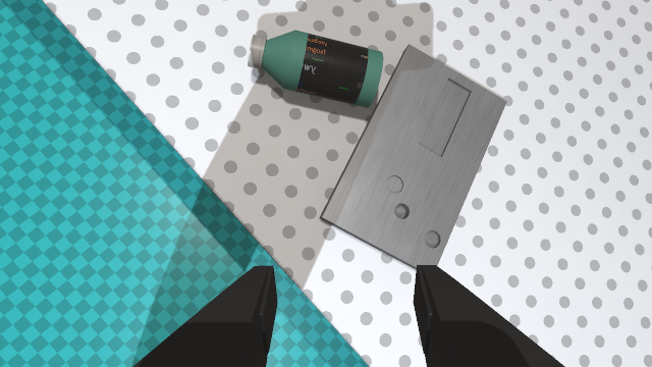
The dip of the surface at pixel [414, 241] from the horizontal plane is 0°.
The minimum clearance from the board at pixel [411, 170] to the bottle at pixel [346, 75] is 1 centimetre.
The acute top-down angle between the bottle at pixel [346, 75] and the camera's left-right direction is 9°.
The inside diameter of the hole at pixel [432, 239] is 2 centimetres.
